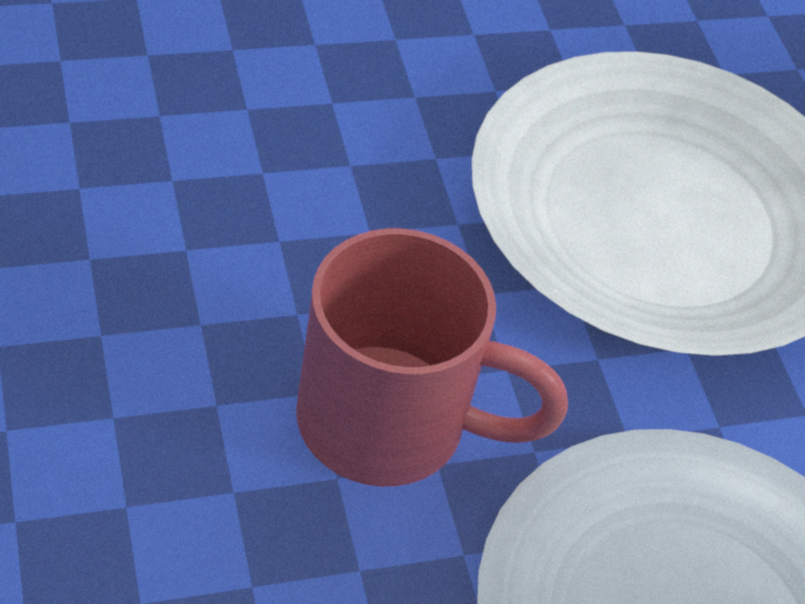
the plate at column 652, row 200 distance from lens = 72.8 cm.
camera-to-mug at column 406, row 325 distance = 63.8 cm.
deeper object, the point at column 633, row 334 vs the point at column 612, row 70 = The point at column 612, row 70.
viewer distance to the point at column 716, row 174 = 74.4 cm.
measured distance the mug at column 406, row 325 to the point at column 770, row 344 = 15.8 cm.
